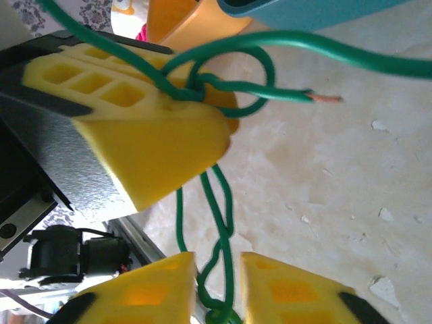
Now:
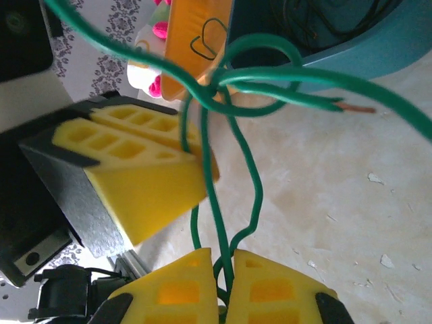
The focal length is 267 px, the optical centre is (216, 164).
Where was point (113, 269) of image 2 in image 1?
[106, 230]
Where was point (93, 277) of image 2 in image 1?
[85, 237]
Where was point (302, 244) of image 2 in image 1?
[295, 200]
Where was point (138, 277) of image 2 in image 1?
[129, 236]
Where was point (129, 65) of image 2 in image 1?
[112, 12]
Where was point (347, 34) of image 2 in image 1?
out of view
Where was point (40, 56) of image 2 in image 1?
moved
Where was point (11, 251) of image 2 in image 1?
out of view
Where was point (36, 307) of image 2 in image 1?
[26, 267]
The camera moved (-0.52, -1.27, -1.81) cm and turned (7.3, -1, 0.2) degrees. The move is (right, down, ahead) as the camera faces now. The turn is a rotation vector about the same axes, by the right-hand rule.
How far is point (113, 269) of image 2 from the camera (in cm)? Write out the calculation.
Same point in image 1: (106, 230)
Lens distortion: small
Without the rotation = (106, 230) rotated by (-7.3, 1, -0.2) degrees = (107, 267)
Disparity in x = 107 - 113 = -6 px, too small to triangulate
Depth ≈ 54.4 cm
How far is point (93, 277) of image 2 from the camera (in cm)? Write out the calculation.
Same point in image 1: (85, 237)
Lens distortion: small
Without the rotation = (85, 237) rotated by (-7.3, 1, -0.2) degrees = (85, 275)
Disparity in x = 85 - 93 = -8 px, too small to triangulate
Depth ≈ 46.7 cm
